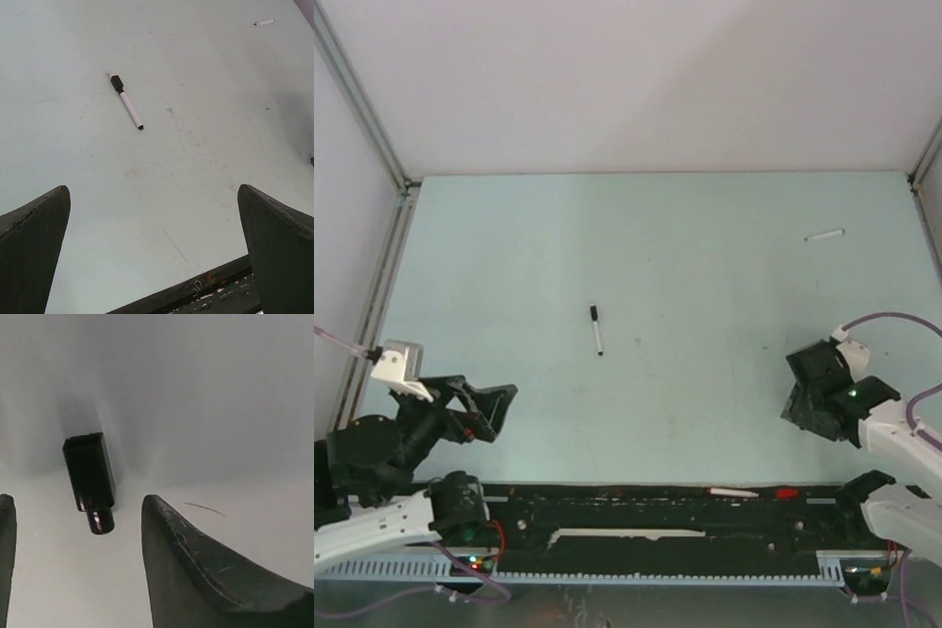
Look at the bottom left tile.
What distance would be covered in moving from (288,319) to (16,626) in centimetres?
15.3

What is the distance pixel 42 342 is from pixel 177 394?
0.152 ft

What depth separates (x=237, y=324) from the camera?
0.141 meters

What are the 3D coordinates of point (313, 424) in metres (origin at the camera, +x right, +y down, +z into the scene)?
(0.049, -0.015, 0.155)

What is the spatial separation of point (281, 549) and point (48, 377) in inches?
4.06

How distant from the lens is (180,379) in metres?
0.147

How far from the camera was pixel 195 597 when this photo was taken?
0.080 meters

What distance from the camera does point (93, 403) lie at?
0.148 metres

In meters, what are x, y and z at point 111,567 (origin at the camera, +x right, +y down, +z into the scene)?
(-0.018, 0.037, 0.175)

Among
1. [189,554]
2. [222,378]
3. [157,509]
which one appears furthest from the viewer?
[222,378]

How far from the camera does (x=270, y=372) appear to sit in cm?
14.8

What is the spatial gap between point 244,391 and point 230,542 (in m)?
0.057

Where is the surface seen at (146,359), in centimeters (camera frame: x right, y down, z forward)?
(-0.4, -3.5, 14.4)

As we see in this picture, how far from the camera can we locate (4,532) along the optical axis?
11.9cm

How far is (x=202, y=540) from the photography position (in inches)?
4.21

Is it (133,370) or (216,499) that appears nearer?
(133,370)

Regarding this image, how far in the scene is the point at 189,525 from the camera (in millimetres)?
118

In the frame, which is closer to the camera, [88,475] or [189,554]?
[189,554]

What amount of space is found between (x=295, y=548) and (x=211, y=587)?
0.338 feet

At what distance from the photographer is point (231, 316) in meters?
0.140

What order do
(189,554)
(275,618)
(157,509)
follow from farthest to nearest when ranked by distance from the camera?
(157,509) → (189,554) → (275,618)

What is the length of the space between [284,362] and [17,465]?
9.4cm

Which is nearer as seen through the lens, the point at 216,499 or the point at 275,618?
the point at 275,618
